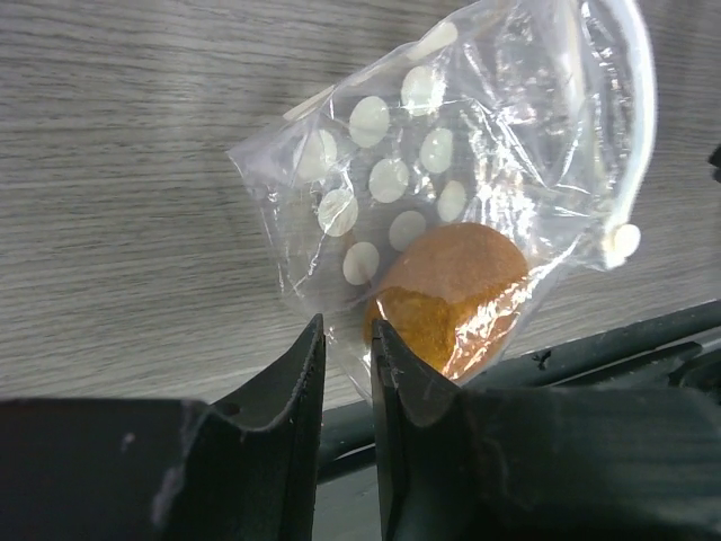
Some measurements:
What's the depth of point (216, 237) in this frame?
6.1 inches
Tell me if point (125, 127) is nearer to the camera than 4 inches. Write 1 for yes and 0 for no.
0
Which of point (696, 253) and point (234, 296) is at the front, depth-wise?
point (234, 296)
Is point (365, 429) nearer to the point the photo was taken from than point (480, 165)? Write 1 for yes and 0 for no.
0
how far between point (696, 253) and point (468, 339)
10.5 inches
what is distance of point (468, 339) to the camera
6.1 inches
How distant is point (365, 429) from point (480, 165)?
5.6 inches
Please compute the straight-line distance between point (216, 237) and point (125, 127).
1.7 inches
